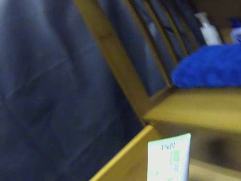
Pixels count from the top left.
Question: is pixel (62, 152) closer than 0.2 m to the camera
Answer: no

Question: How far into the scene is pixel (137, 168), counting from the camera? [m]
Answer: Maybe 0.24 m.

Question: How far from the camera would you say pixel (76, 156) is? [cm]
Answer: Looks like 61 cm.

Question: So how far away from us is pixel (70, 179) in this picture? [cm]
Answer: Approximately 56 cm.

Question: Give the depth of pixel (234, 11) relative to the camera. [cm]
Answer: Roughly 60 cm.

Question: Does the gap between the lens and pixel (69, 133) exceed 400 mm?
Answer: yes

